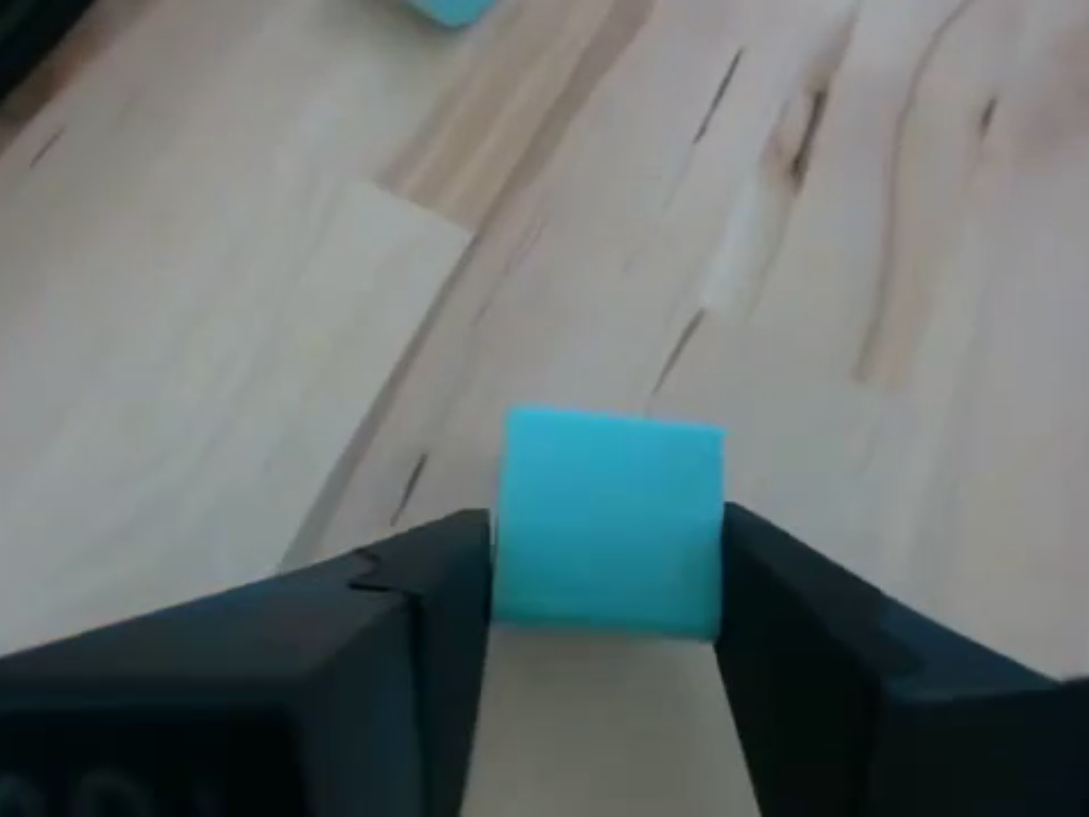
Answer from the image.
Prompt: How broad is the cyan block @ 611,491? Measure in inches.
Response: 1.2 in

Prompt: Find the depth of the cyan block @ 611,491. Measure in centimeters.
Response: 9.9 cm

